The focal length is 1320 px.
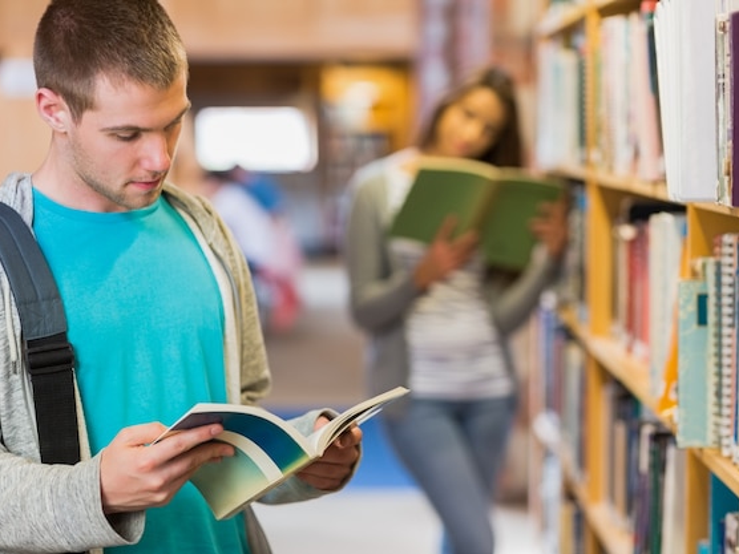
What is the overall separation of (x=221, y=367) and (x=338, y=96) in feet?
53.9

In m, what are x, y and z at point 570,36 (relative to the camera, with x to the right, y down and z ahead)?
(0.62, -0.74, 4.08)

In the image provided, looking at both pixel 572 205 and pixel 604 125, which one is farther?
pixel 572 205

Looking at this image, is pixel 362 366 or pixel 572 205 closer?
pixel 572 205

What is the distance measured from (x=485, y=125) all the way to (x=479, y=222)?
0.27 metres

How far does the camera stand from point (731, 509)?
2210mm

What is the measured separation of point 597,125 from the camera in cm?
336

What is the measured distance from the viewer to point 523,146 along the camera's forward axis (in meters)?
3.84

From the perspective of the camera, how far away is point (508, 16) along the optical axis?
5.36 m

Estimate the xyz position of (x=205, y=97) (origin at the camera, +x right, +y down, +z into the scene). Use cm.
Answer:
(-225, -245, 1805)

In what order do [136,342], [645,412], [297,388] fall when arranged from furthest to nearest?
[297,388], [645,412], [136,342]

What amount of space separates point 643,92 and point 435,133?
1076 mm

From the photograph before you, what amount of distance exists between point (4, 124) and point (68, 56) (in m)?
3.03

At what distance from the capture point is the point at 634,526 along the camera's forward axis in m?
2.98

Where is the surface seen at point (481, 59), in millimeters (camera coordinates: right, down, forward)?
(492, -956, 5792)

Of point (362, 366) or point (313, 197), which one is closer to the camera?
point (362, 366)

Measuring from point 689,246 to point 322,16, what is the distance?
6506 millimetres

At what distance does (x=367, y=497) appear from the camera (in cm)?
583

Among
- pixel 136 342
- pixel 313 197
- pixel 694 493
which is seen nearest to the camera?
pixel 136 342

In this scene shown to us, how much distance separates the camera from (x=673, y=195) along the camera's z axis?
78.9 inches

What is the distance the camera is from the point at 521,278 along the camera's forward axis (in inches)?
151

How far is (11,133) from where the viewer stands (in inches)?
164

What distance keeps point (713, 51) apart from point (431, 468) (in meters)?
1.85
